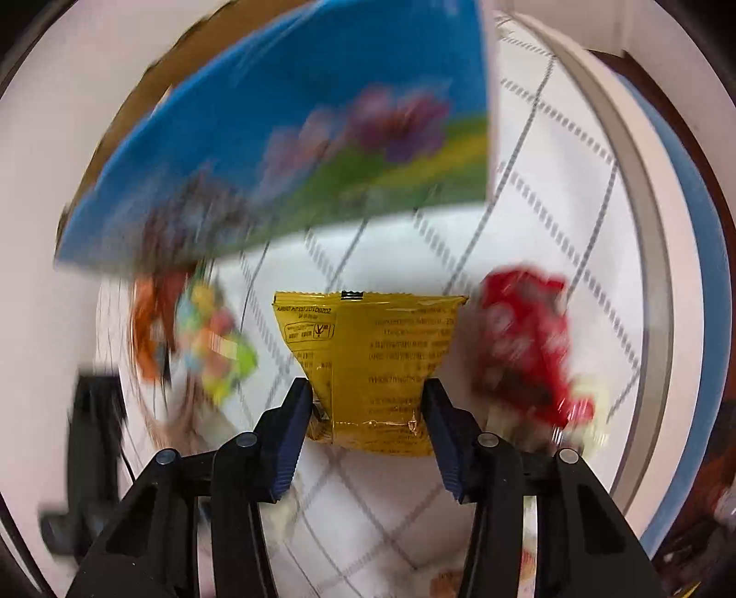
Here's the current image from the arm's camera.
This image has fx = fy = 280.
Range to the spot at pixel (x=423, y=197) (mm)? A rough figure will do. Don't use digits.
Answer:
One hundred twenty-one millimetres.
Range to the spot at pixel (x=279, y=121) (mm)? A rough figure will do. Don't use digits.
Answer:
Seventy-two millimetres.
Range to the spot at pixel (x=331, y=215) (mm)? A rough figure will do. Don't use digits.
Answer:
One hundred forty millimetres.
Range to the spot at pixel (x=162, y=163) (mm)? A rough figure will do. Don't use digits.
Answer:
Seventy-eight millimetres.
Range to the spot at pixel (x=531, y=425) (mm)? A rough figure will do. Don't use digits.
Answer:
Ninety-six millimetres.
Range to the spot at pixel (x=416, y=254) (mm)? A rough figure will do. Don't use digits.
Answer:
One hundred thirty-two millimetres.
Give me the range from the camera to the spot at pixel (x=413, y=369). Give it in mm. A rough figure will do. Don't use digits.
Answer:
Ninety-nine millimetres.
